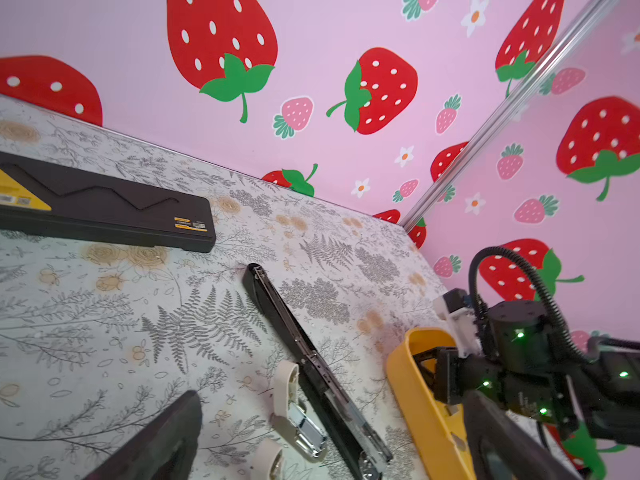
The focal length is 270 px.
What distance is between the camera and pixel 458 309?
383mm

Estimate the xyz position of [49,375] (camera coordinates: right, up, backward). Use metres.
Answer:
(-0.214, -0.101, -0.221)

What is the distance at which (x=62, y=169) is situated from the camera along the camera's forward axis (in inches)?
13.07

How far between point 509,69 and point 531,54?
6.1 cm

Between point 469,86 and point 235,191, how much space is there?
0.632m

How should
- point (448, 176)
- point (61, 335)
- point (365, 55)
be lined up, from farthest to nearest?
point (448, 176)
point (365, 55)
point (61, 335)

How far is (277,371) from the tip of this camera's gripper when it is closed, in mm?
179

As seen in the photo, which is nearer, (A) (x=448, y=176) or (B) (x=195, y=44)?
(B) (x=195, y=44)

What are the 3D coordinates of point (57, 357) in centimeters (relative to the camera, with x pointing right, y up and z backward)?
(-21.7, -9.1, -23.1)

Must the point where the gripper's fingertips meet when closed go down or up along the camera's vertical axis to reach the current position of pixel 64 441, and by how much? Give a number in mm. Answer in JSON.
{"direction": "down", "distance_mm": 83}

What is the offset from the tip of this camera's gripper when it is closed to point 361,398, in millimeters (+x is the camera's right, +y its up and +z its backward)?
(54, -149, -265)

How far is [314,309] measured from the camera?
42.4 cm

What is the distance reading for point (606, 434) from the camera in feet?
0.754

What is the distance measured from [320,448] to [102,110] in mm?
570

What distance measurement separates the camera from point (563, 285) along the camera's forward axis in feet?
1.980

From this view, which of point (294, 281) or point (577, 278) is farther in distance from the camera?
point (577, 278)

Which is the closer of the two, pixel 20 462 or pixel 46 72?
pixel 20 462

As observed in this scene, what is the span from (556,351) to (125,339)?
1.419 ft

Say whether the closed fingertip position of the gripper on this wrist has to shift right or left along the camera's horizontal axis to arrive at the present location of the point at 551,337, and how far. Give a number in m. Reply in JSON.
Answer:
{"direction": "right", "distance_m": 0.235}

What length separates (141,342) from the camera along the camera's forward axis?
0.888ft

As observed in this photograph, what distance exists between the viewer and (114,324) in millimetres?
269

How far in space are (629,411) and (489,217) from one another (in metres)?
0.615

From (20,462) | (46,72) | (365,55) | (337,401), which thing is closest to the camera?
(20,462)

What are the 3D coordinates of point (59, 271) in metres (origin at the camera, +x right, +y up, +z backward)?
(-0.256, -0.029, -0.278)

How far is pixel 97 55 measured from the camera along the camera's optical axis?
42.4 cm

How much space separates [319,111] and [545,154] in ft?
1.949

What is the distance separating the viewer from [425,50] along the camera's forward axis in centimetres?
58.7
